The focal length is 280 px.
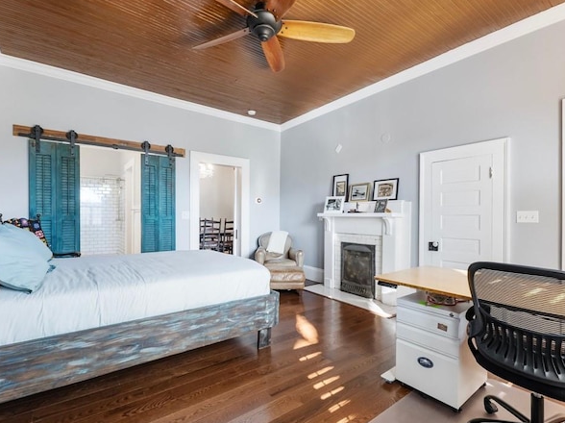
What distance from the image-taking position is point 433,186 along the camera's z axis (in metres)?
3.48

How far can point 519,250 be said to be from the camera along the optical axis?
278 cm

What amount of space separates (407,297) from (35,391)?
7.86 ft

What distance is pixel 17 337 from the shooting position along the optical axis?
1506 millimetres

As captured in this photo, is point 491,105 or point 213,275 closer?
point 213,275

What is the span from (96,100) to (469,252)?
5.18m

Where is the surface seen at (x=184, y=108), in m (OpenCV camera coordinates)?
(-1.65, -1.73, 4.70)

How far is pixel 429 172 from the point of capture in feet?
11.5

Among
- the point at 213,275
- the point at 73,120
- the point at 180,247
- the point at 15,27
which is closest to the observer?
the point at 213,275

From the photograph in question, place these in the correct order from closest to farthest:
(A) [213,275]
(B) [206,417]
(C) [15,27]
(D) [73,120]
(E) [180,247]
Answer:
(B) [206,417] → (A) [213,275] → (C) [15,27] → (D) [73,120] → (E) [180,247]

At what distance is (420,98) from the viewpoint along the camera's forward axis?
363 cm

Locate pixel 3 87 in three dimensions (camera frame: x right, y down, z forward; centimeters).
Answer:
(-332, -148, 333)

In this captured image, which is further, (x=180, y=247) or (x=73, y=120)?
(x=180, y=247)

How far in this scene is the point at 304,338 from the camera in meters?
2.72

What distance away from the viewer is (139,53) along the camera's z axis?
3262mm

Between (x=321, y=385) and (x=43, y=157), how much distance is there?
417 centimetres

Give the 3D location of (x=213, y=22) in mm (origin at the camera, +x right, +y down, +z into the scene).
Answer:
(-672, -1840, 2746)

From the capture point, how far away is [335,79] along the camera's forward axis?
3.94 m

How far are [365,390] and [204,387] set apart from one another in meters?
1.13

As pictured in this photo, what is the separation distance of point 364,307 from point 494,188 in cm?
202

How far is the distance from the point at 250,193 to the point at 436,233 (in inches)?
131

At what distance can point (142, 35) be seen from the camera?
2.92 metres

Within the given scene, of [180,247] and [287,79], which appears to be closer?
[287,79]
